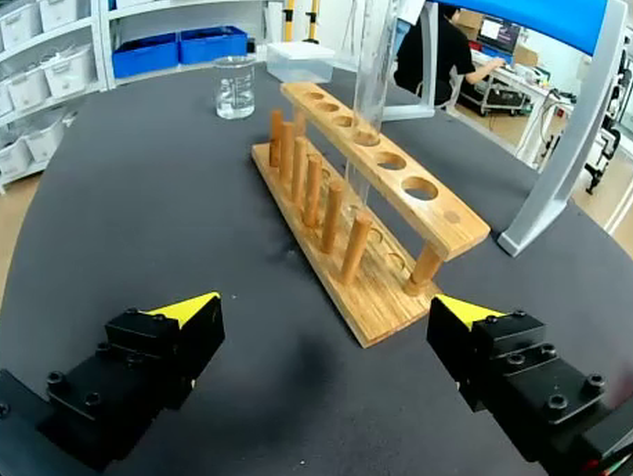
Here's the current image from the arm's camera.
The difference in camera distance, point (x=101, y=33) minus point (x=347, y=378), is 32 inches.
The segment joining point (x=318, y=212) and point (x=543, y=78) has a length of 75 inches.
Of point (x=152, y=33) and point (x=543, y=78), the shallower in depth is point (x=543, y=78).
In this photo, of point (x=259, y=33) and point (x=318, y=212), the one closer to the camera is point (x=318, y=212).
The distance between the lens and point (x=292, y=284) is 8 inches.
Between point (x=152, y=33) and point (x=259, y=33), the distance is 34 inches.
